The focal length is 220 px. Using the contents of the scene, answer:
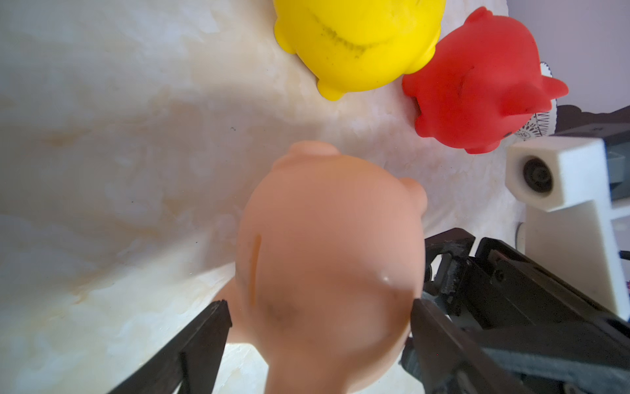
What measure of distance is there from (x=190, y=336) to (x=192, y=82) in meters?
0.138

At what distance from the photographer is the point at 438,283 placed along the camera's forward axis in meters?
0.181

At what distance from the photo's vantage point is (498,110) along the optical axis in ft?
0.621

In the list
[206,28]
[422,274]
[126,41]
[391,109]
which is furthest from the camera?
[391,109]

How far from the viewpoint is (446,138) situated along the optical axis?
0.233 meters

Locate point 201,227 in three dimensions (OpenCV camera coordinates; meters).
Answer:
(-0.075, 0.018, 0.147)

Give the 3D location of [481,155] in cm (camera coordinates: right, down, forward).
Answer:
(27.2, -6.3, 35.4)

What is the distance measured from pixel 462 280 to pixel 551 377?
9.0 centimetres

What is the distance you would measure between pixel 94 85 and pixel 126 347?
138 millimetres

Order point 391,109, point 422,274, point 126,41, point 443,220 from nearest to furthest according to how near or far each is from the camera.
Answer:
point 422,274 → point 126,41 → point 391,109 → point 443,220

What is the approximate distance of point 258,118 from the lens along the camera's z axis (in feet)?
0.542

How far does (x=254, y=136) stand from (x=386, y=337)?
14.1cm

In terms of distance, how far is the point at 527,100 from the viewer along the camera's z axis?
17.5 centimetres

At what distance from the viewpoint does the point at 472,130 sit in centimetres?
20.9

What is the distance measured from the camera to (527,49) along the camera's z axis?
0.179 m

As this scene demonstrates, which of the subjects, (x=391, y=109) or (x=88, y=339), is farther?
(x=391, y=109)

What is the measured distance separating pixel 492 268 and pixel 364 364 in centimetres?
15.0

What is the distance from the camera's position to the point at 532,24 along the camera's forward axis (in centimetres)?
42.9

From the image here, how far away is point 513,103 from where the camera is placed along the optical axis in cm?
18.1

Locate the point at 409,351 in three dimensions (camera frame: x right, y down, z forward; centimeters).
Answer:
(4.4, 6.7, 10.5)

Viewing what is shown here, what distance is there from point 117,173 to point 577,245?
0.259 m

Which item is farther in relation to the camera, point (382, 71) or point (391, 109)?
point (391, 109)

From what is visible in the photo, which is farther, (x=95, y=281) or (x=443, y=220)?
(x=443, y=220)
